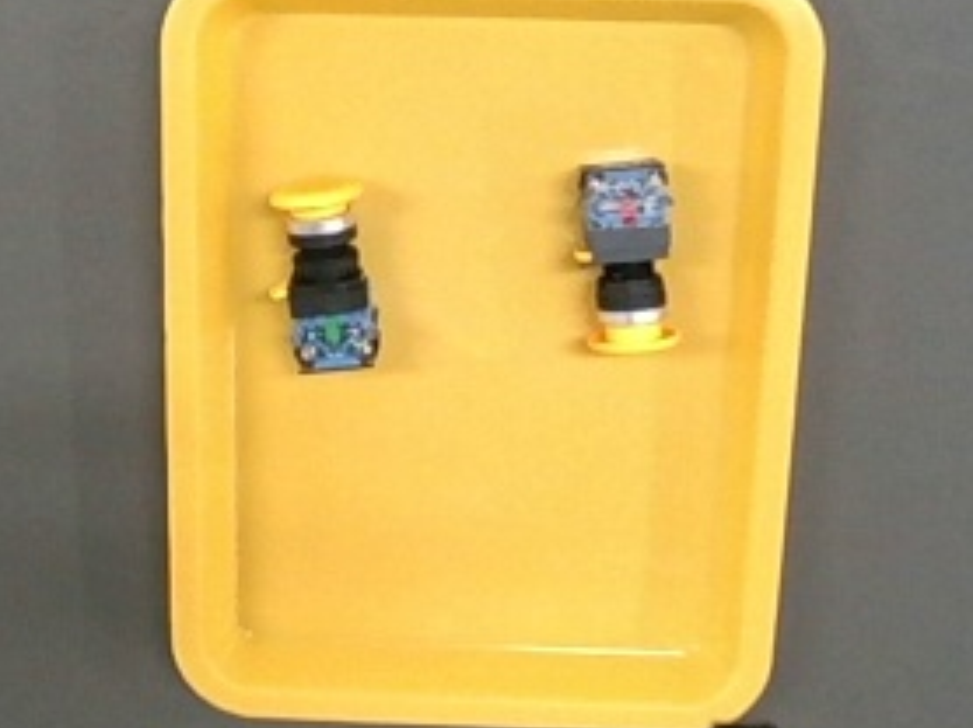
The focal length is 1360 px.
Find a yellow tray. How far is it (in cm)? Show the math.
Position in the image: (509, 526)
Opposite edges: (169, 336), (795, 351)
Apparent size = √((795 - 169)² + (351 - 336)²) = 626 px
Physical size ≈ 26.2 cm
Distance from the camera = focal length × physical size / apparent size = 1360 × 26.2 / 626 = 56.9 cm
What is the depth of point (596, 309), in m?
0.57
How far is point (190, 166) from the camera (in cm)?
55.7
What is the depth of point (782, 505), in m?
0.58
